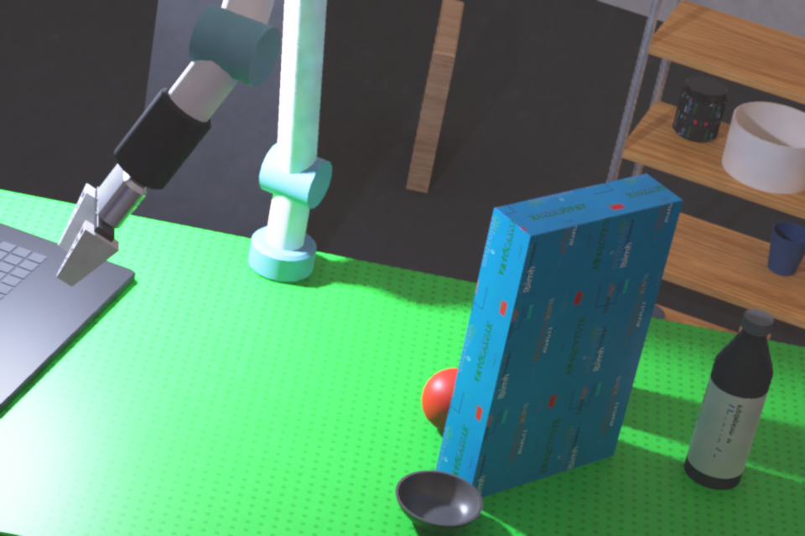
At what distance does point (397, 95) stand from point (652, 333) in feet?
8.365

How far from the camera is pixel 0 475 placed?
7.048 feet

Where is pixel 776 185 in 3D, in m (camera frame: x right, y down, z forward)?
(0.661, -0.146, 4.008)

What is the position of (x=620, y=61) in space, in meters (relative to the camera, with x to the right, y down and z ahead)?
(0.523, -0.495, 5.416)

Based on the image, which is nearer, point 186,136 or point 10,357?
point 186,136

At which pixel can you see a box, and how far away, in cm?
(557,332), 218.1 cm

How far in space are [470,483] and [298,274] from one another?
0.405m

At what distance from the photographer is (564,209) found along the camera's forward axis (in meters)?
2.134

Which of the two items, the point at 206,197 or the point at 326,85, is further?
the point at 326,85

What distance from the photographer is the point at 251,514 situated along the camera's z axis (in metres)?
2.163

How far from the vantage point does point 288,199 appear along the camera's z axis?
8.161 ft

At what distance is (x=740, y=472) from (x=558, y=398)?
0.230 metres

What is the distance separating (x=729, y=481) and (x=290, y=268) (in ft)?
1.783

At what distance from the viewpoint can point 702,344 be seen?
101.17 inches

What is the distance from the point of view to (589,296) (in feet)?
7.159

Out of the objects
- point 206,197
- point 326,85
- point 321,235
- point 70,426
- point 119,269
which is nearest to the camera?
point 70,426

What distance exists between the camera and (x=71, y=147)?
4.607 meters

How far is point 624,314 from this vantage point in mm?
2232
